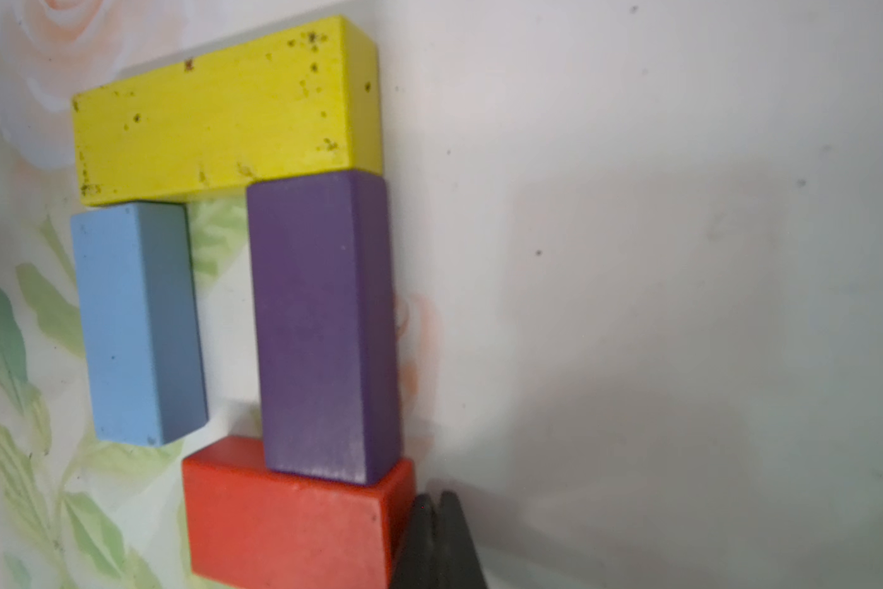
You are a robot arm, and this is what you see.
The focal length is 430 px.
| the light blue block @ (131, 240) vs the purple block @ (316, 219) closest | The purple block |
